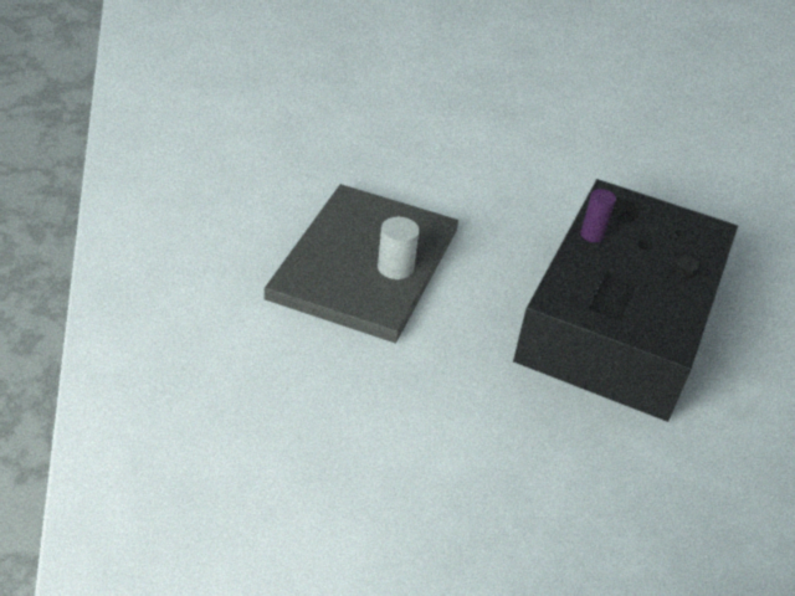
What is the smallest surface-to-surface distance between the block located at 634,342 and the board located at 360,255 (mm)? 81
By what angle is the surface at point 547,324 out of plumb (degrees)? 0
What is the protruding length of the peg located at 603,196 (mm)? 35
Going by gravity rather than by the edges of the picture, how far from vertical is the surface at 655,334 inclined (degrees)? 90
